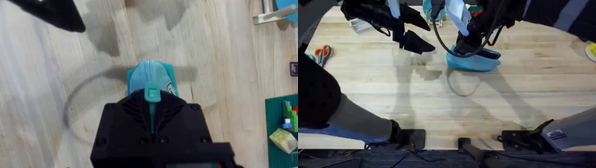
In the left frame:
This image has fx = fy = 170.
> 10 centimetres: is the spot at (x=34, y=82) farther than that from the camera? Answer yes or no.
Yes.
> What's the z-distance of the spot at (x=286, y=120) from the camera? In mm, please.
Close to 330 millimetres.
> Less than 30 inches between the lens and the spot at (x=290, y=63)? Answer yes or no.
Yes.
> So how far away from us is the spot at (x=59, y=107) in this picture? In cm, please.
About 30.6 centimetres from the camera.
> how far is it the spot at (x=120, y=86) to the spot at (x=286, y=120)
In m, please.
My estimate is 0.327 metres.
